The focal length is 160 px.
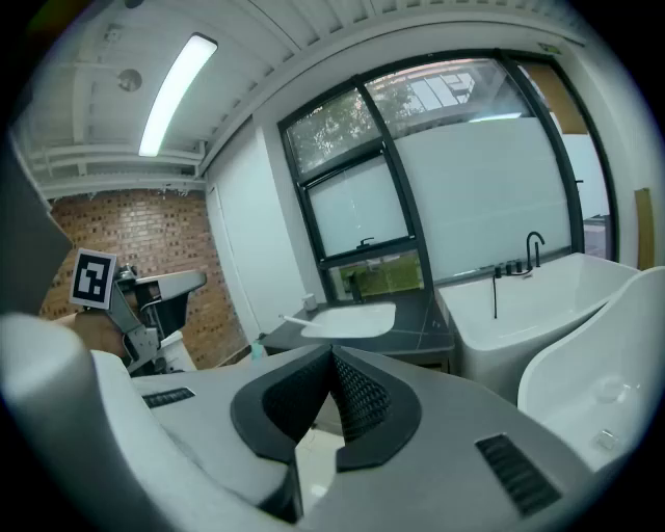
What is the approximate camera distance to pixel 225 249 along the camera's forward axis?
231.3 centimetres

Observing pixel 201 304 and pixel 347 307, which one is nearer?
pixel 347 307

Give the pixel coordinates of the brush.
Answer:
(295, 321)

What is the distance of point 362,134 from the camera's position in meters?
1.41

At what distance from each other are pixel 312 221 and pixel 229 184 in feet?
4.66

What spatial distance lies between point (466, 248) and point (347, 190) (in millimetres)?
1418

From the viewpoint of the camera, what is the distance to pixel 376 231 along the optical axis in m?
1.65

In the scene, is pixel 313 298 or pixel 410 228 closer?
pixel 313 298

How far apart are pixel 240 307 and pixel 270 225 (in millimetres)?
1724

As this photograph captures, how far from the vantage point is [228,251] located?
2.29 meters

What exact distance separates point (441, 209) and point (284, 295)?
203.3 centimetres

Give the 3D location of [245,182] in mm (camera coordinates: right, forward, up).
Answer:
(-1100, 1759, 1086)

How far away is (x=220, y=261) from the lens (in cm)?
247.2

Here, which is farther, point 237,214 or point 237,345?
point 237,345

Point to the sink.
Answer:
(357, 322)

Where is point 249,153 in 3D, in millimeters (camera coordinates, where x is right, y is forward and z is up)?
(-1027, 1624, 1439)

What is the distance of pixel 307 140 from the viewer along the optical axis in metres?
1.65

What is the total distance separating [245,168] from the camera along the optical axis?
5.618 ft

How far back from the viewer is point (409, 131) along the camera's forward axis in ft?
4.06
